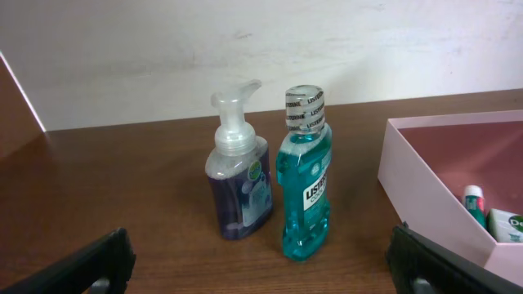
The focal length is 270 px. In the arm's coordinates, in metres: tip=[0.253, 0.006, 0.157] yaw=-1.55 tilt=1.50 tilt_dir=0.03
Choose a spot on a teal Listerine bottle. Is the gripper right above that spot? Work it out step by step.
Teal Listerine bottle: at (304, 155)
Spot straight below the gripper: below the image
Error right in the image ~ 0.030 m
Error up in the image ~ 0.113 m
Image right, in the arm's axes = (cos(yaw), sin(yaw)) = (cos(-1.55), sin(-1.55)) = (0.021, -1.000)
Image up, in the arm's axes = (-sin(yaw), cos(yaw)) = (1.000, 0.021)
Move = error right * image right + error up * image up = 0.030 * (0.021, -1.000) + 0.113 * (1.000, 0.021) = (0.114, -0.028) m
New position = tip + move = (0.253, 0.006) + (0.114, -0.028) = (0.367, -0.022) m
Length of the move = sqrt(0.114**2 + (-0.028)**2) = 0.117 m
Lined up (within 0.02 m)? 0.117 >= 0.02, so no
